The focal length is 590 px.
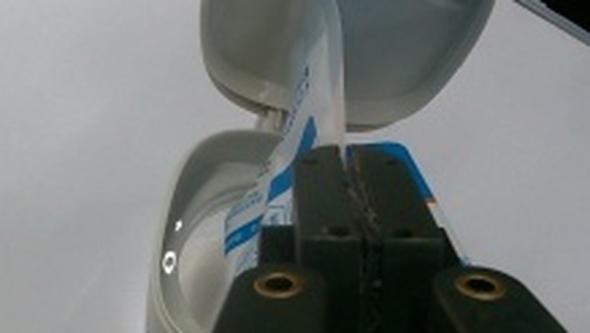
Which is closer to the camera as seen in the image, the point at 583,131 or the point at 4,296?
the point at 4,296

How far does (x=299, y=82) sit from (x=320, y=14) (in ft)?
0.071

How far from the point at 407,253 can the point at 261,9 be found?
0.097 metres

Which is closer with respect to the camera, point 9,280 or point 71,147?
point 9,280

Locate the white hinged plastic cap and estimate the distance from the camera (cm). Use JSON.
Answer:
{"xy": [347, 1], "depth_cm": 15.9}

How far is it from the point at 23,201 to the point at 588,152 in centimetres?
33.0

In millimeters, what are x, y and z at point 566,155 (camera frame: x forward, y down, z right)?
(368, -7, 172)

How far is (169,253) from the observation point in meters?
0.165

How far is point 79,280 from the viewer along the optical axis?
25.1 cm

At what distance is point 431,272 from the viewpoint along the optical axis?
8.8 centimetres

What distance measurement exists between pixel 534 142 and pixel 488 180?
0.051 meters

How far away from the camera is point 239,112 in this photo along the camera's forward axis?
12.63 inches

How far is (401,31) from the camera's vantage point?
0.543ft

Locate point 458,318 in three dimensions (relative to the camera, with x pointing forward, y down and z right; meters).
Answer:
(0.071, 0.019, 0.020)

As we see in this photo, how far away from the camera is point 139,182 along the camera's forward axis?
28.4cm

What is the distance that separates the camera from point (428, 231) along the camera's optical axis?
0.297ft

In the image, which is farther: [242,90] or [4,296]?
[4,296]

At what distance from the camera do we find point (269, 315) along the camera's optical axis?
7.2cm
